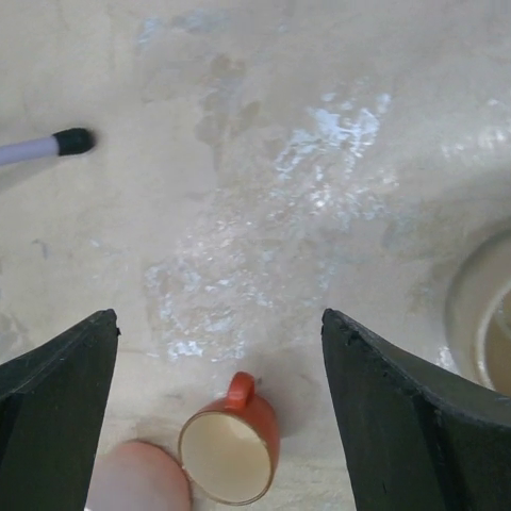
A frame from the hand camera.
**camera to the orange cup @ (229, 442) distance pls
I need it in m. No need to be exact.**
0.29

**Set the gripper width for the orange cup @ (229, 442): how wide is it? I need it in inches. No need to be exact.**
3

